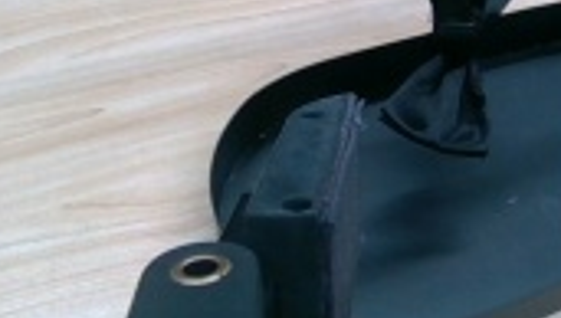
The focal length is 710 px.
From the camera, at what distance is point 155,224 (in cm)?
32.4

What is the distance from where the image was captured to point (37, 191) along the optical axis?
0.339 meters

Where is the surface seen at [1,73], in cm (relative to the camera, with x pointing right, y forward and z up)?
(-14.2, 39.4, 4.5)

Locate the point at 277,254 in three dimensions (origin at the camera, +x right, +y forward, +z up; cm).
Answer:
(0.0, 7.7, -1.0)

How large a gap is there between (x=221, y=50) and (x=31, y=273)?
15.8 centimetres

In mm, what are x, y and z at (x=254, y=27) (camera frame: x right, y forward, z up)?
(-14, 420, 77)

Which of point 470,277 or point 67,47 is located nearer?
point 470,277

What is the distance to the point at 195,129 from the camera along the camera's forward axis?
1.192 feet

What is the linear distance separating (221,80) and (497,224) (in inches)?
6.50

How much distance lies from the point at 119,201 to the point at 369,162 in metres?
0.115

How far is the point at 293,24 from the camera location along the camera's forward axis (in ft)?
1.382

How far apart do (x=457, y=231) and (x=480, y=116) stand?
5.5cm

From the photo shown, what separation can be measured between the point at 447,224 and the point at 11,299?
0.181 metres

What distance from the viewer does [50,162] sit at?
35.1 centimetres

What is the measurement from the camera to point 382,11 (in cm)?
43.0

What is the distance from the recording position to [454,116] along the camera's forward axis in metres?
0.290

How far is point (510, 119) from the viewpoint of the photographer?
14.19 inches

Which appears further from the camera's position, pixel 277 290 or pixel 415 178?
pixel 415 178

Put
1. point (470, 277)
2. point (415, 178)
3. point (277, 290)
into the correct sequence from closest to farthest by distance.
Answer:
point (277, 290), point (470, 277), point (415, 178)

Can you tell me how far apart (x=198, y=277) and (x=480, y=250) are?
0.834 ft

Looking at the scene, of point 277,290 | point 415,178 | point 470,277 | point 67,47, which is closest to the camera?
point 277,290

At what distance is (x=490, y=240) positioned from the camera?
1.017ft

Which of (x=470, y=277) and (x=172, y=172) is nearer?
(x=470, y=277)
